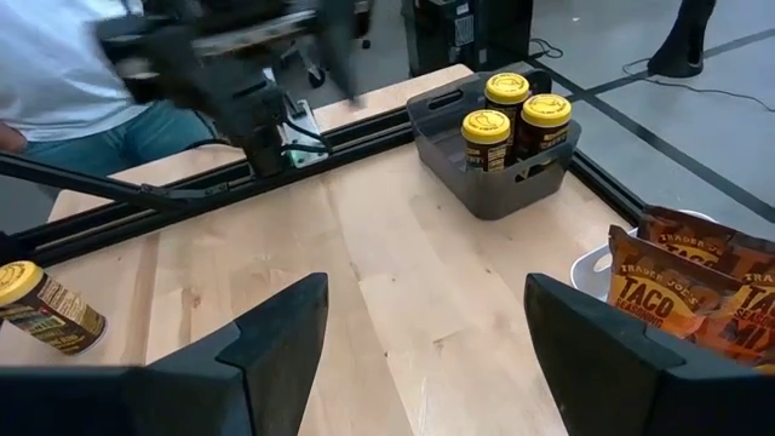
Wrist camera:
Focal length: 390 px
**Question:** To reach the carried packet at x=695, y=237, what x, y, z offset in centimeters should be added to the fingertip position? Axes are the camera's: x forward, y left, z up.
**Answer:** [16.4, -20.6, 0.5]

